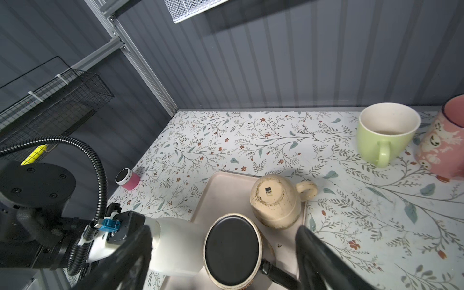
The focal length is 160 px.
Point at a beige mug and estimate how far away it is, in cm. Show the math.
Pixel: (276, 197)
Opposite edges: (250, 196), (301, 206)
Size in pixels = sqrt((301 - 250)**2 + (206 - 196)**2) = 52 px
Actual size ~ 9.6 cm
Depth = focal length * actual size / size in pixels = 160 * 9.6 / 52 = 29.5 cm
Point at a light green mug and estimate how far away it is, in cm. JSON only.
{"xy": [389, 121], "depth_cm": 33.0}
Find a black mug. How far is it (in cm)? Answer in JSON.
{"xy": [239, 256], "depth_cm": 24.6}
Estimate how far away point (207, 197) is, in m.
0.466
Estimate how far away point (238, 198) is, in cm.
42.6
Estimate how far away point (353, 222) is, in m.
0.309
